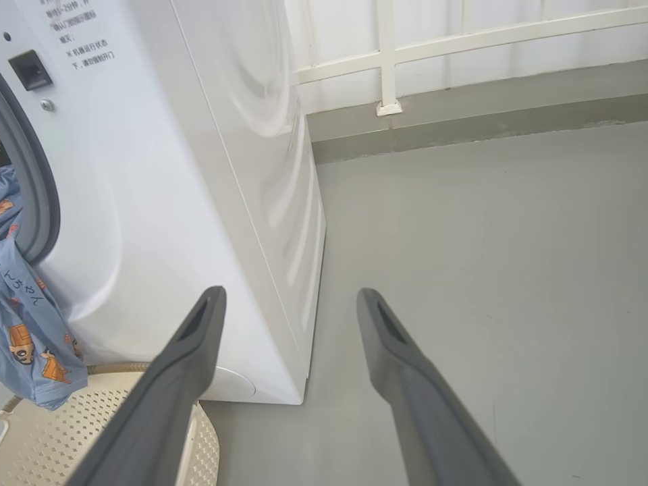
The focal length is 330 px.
Query: Quick one: depth of point column 305, row 61? Use a full sentence.
Result: The scene depth at point column 305, row 61 is 872mm.
Query: Of point column 256, row 173 and point column 509, row 353, which is a longer way from the camera? Use a full sentence.
Result: Comparing point column 509, row 353 and point column 256, row 173, the more distant object is point column 509, row 353.
Query: How far into the scene is point column 582, row 150, counting from the camera? Use a full sentence.
Result: Point column 582, row 150 lies at roughly 790mm from the camera.
Query: Estimate, in the real 3D scene, the distance from point column 204, row 252 to point column 256, row 173. Use a full sentence.
Result: The direct distance between point column 204, row 252 and point column 256, row 173 works out to 103mm.
Query: How far does point column 204, row 252 lie from the point of view of this shot? Use a full sentence.
Result: Relative to the camera, point column 204, row 252 sits at a depth of 246mm.
Query: Along the viewing direction, how far away is point column 112, row 343? Use a full sentence.
Result: Point column 112, row 343 sits 346mm from the camera.
